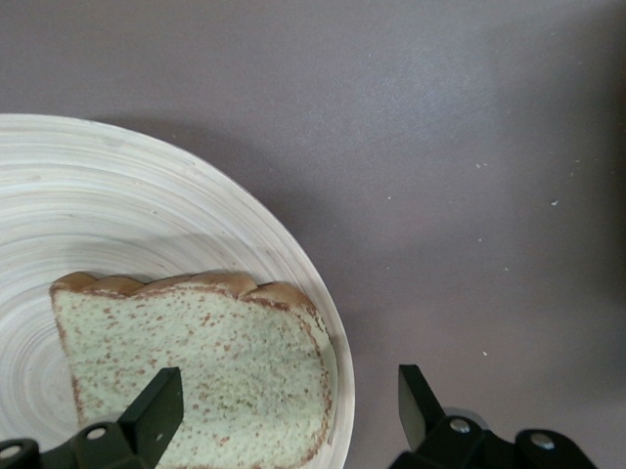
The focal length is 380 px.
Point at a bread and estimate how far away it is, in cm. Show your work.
Location: (196, 352)
Edge pixels: (70, 370), (335, 370)
Size in the image = 335 − 70 = 265 px
Actual size ≈ 13.7 cm
Depth = focal length × actual size / size in the image = 380 × 13.7 / 265 = 19.6 cm
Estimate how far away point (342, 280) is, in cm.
22.1
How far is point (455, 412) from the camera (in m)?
0.24
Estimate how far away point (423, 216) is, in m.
0.22
